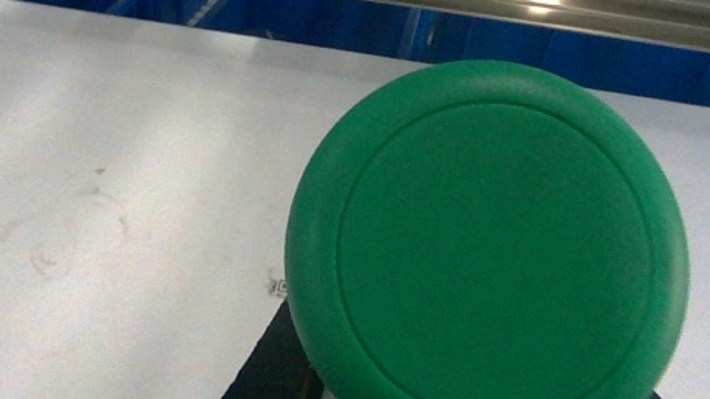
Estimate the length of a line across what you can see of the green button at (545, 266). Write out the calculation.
True size: about 4.2 cm
Edge pixels: (285, 266), (689, 266)
Size in the image = 689 - 285 = 404 px
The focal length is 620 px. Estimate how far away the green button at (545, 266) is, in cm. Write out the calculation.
Distance from the camera = focal length * true size / size in the image = 620 * 4.2 / 404 = 6.4 cm
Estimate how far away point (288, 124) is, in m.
0.461
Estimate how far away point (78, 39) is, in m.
0.525
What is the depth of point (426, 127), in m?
0.062
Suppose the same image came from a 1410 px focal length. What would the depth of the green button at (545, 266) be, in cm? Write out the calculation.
Distance from the camera = focal length * true size / size in the image = 1410 * 4.2 / 404 = 14.7 cm
